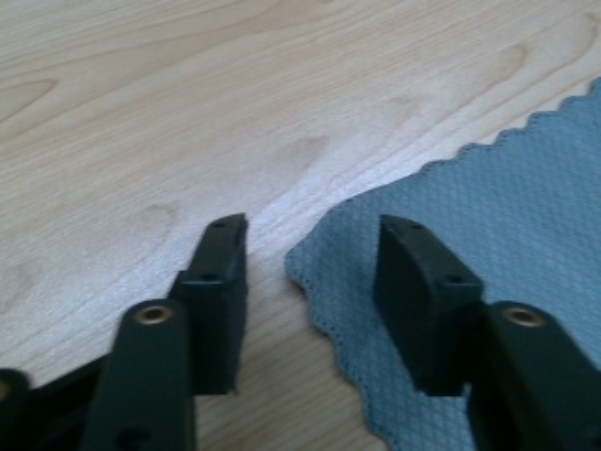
Tell me the distance between the camera and point (506, 382). No need to be exact. I'd estimate 6 centimeters.
what depth is point (4, 386) at
No need to be exact. Its depth is about 5 centimeters.
Work out how far the cloth @ (553, 188) is from the camera's viewpoint. No need to be exact. 13 centimeters from the camera.
I want the depth gap: how far behind point (168, 203) is point (91, 47)? No need to be exact. Just about 2 centimeters.
Seen from the camera, which is farther off, point (147, 96) or point (457, 307)? Point (147, 96).
